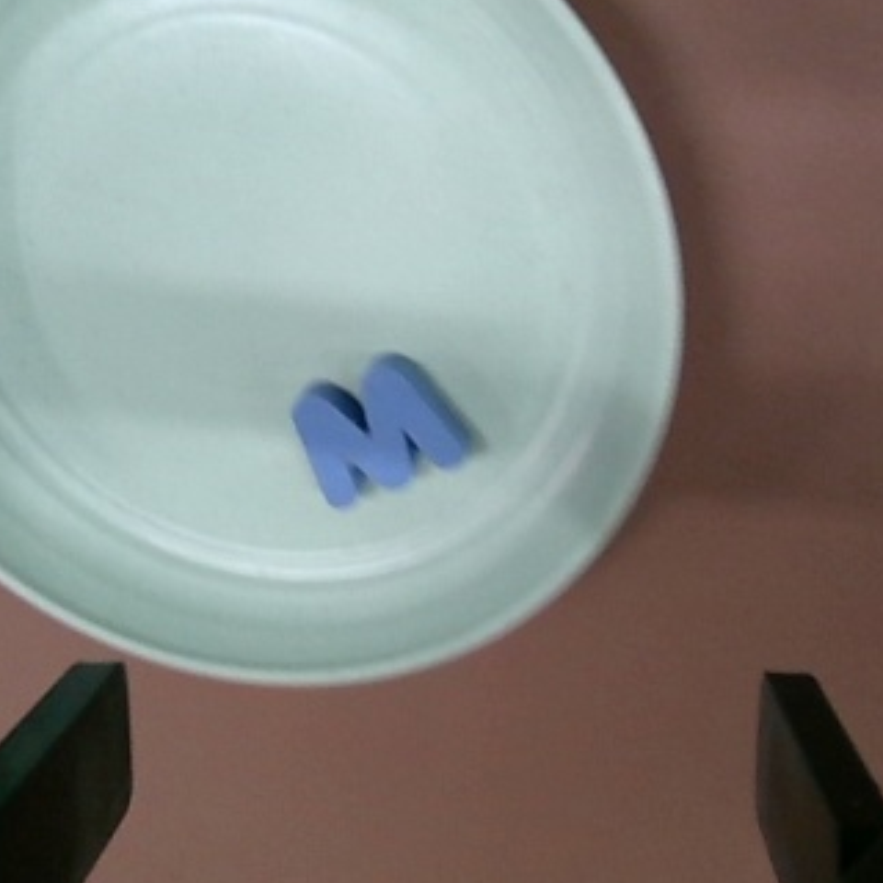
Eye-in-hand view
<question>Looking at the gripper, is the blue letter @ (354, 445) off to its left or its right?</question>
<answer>left</answer>
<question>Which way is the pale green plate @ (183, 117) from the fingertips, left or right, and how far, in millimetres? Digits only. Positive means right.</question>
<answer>-64</answer>
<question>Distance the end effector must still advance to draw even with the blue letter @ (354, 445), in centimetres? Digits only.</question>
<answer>9.3</answer>
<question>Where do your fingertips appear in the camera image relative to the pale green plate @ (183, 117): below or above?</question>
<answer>below</answer>
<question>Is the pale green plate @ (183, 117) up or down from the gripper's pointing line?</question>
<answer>up</answer>
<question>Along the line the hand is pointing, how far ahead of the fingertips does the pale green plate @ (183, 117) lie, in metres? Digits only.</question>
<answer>0.084</answer>
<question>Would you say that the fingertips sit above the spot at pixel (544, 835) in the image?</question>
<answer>yes</answer>
